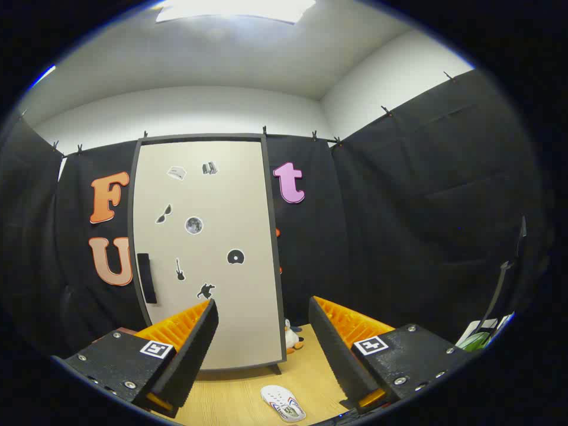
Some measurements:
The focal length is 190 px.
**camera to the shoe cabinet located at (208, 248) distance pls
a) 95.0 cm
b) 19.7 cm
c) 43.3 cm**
c)

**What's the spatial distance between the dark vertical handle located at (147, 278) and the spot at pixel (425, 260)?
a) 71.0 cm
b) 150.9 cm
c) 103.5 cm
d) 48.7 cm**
c)

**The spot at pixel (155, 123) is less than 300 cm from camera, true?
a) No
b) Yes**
b)

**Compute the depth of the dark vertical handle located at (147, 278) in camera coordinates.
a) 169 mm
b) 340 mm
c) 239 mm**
b)

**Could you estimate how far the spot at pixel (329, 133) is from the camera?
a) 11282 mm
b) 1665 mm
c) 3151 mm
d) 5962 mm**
b)

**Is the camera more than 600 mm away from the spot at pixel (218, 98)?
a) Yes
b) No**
a)

